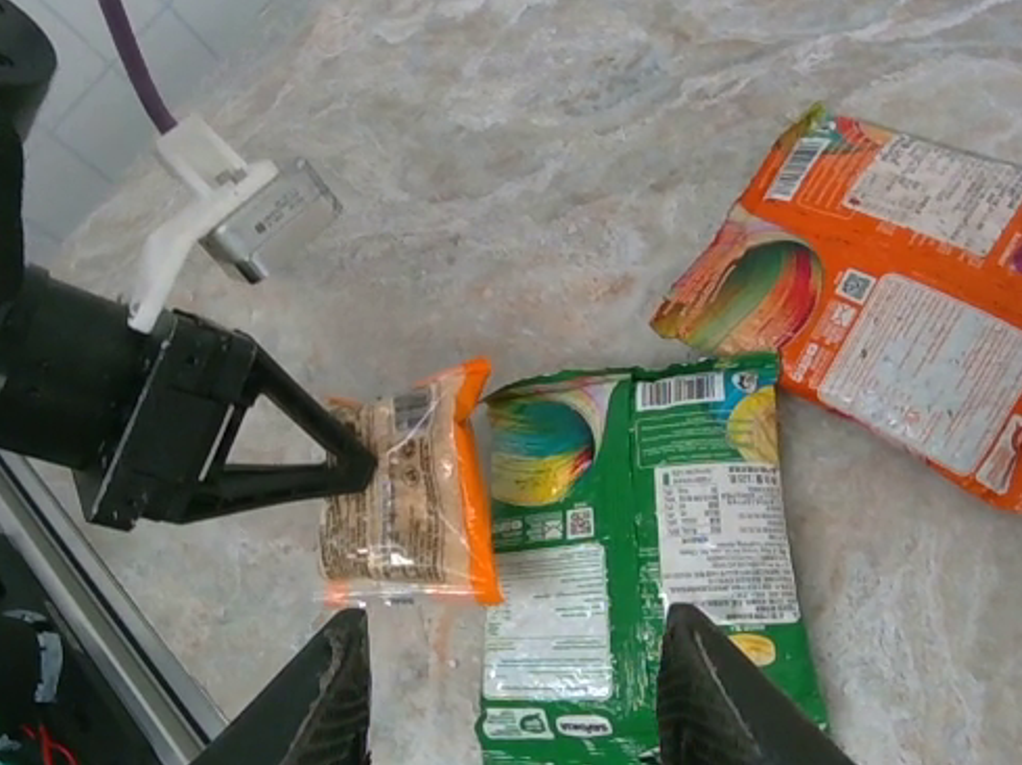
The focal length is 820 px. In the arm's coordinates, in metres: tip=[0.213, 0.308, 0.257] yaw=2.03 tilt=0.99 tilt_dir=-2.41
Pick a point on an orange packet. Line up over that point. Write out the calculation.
Orange packet: pixel (931, 331)
Going straight down, the gripper lands at: (772, 736)
Gap right in the picture ~ 0.083 m
Gap up in the picture ~ 0.138 m
Picture right, in the arm's axes = (cos(yaw), sin(yaw)) = (cos(2.03), sin(2.03)) = (-0.443, 0.896)
Picture up, in the arm's axes = (-sin(yaw), cos(yaw)) = (-0.896, -0.443)
Move = gap right * picture right + gap up * picture up = 0.083 * (-0.443, 0.896) + 0.138 * (-0.896, -0.443) = (-0.160, 0.013) m
Goal = tip + move = (0.213, 0.308) + (-0.160, 0.013) = (0.053, 0.321) m
Distance to move = sqrt((-0.160)**2 + 0.013**2) = 0.161 m
Already lined up (within 0.02 m)? 0.161 >= 0.02, so no
